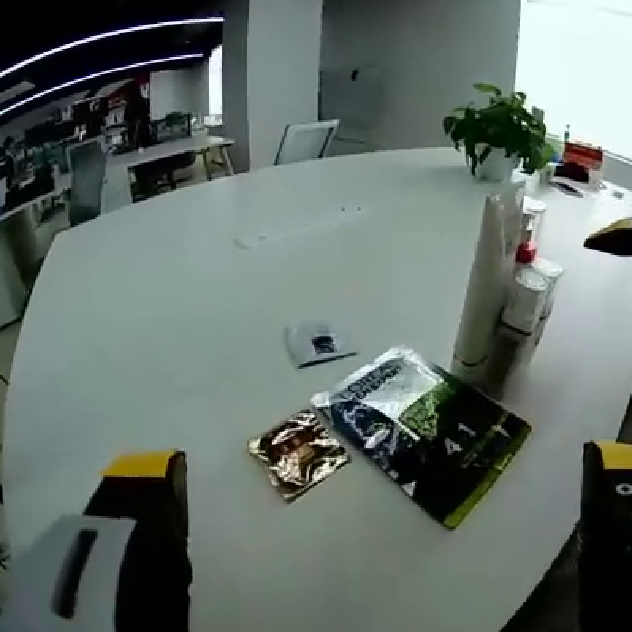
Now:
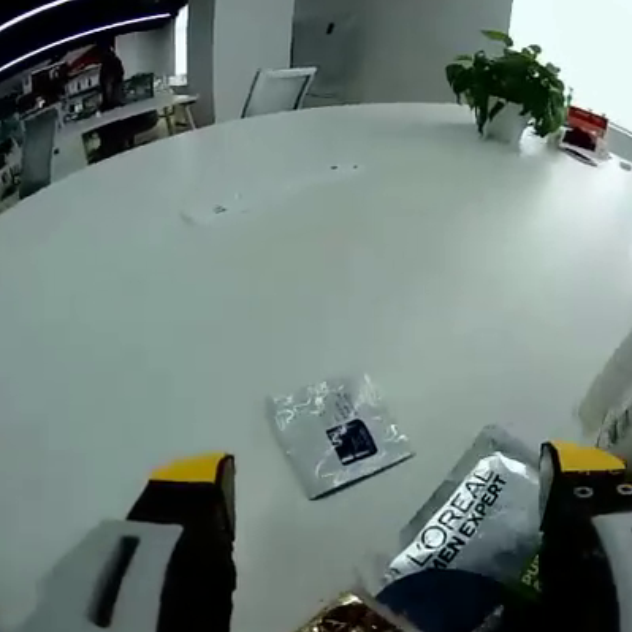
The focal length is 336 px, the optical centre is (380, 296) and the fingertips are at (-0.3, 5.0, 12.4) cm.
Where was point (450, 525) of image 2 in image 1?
[364, 383]
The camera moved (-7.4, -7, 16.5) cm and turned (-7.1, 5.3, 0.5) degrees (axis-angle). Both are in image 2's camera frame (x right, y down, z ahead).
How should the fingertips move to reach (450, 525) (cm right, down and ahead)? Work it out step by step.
Match in image 1: (364, 383)
Lens distortion: too large to triangulate
Depth by eye ≈ 13.3 cm
Right of the camera ≈ 3.4 cm
Down from the camera ≈ 11.1 cm
Offset = (right, down, depth) - fingertips = (3.4, 11.1, 13.3) - (-0.3, 5.0, 12.4) = (3.7, 6.1, 0.9) cm
Between the fingers? no
